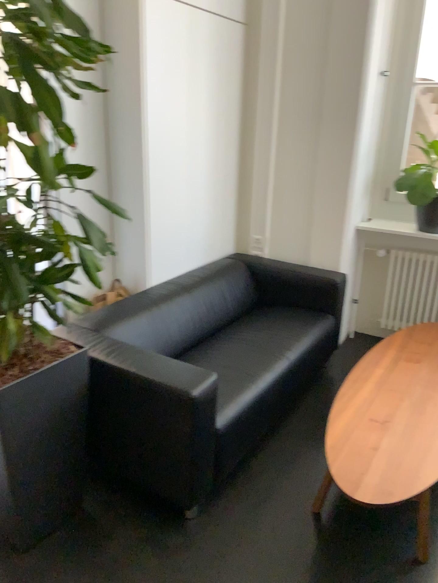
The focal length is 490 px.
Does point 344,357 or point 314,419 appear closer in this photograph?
point 314,419

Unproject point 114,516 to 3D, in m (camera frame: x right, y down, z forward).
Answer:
(-0.43, 0.96, 2.02)

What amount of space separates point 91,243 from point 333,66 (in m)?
2.05

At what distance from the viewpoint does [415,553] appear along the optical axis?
1843 mm

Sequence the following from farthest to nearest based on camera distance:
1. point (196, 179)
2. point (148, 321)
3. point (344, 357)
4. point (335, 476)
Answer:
point (344, 357) → point (196, 179) → point (148, 321) → point (335, 476)

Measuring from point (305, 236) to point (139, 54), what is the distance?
160cm

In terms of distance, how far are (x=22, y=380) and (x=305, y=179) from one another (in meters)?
2.27

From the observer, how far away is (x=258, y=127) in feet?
10.8

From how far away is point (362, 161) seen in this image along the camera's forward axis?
3.46 metres

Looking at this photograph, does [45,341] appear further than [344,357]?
No

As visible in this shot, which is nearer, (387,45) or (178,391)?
(178,391)

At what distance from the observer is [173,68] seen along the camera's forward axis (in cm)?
268

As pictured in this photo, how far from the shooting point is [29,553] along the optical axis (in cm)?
185

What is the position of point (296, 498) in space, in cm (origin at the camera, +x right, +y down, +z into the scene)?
(34, 94, 214)

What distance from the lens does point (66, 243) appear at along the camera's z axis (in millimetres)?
1816

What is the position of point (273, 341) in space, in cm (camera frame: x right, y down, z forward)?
(31, 31, 269)

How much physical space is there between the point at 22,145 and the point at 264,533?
5.49 ft

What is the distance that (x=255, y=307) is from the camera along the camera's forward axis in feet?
10.8

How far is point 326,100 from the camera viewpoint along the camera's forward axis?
3047mm

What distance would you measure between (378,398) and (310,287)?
3.53ft

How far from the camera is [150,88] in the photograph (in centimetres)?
251

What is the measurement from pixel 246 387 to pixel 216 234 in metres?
1.50

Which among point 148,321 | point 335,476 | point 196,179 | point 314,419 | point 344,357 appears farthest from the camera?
point 344,357
